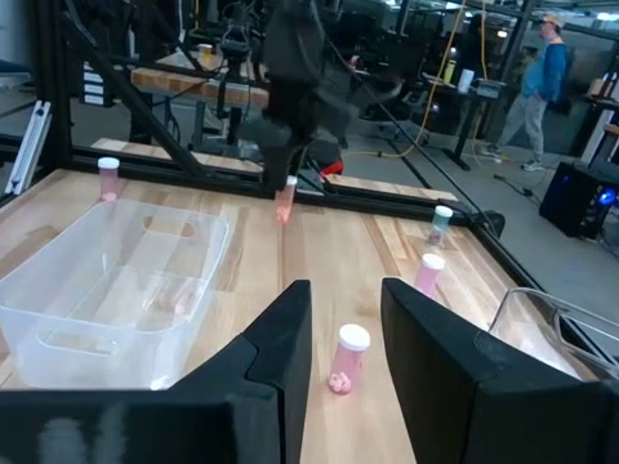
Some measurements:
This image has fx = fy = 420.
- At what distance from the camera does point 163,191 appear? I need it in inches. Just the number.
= 26.3
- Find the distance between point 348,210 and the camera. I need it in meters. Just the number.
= 0.725
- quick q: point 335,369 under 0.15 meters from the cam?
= no
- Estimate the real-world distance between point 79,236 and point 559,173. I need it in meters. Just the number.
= 3.887
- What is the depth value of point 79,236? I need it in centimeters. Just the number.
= 39.5
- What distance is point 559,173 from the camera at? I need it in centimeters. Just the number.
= 347.8
